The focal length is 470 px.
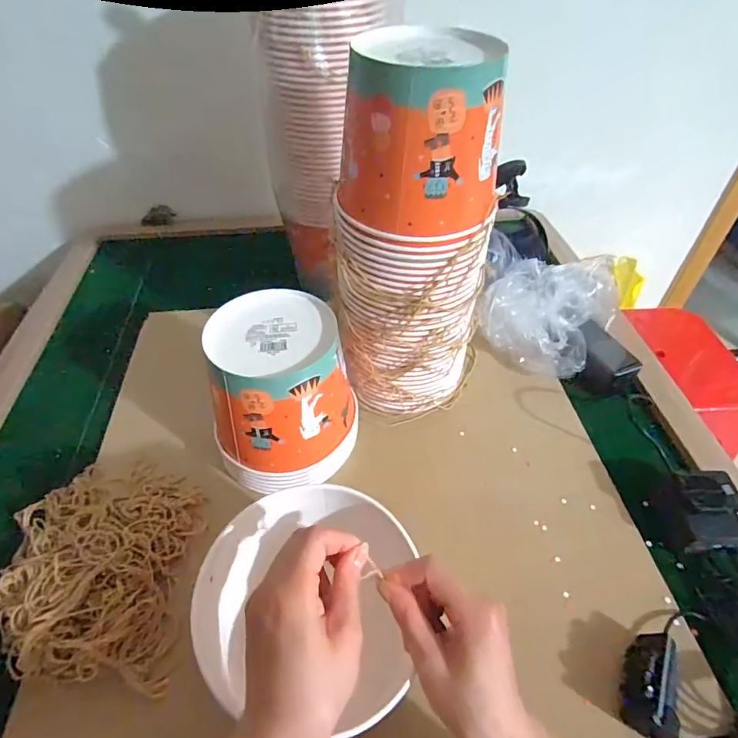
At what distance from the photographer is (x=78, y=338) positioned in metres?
0.719

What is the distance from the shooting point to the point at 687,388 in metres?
0.955

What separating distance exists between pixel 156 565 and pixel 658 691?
44.5cm

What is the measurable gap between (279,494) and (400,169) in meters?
0.289

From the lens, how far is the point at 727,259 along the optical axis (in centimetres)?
222.3

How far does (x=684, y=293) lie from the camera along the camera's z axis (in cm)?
137.3

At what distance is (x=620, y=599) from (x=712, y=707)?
97 millimetres

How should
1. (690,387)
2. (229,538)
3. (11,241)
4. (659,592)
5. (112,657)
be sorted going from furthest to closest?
1. (11,241)
2. (690,387)
3. (659,592)
4. (112,657)
5. (229,538)

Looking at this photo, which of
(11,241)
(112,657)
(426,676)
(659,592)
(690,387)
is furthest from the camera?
(11,241)

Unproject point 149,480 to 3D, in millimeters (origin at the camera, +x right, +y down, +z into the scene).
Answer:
(-247, 125, 527)

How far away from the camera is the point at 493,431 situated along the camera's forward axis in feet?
1.941

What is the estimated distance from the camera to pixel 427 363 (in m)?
0.538

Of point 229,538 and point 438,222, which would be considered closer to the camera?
point 229,538

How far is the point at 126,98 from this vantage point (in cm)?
80.9

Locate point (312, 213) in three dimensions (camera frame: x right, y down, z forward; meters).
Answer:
(-0.080, -0.220, 0.667)

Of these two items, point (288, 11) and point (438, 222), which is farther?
point (288, 11)

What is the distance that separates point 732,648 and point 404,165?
513mm

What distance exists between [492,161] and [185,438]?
0.454m

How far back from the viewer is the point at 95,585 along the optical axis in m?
0.415

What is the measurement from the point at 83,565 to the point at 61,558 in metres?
0.025

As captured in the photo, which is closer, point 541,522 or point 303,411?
point 303,411

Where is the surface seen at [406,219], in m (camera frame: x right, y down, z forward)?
(0.034, -0.134, 0.423)

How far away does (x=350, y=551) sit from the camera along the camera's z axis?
0.294 metres
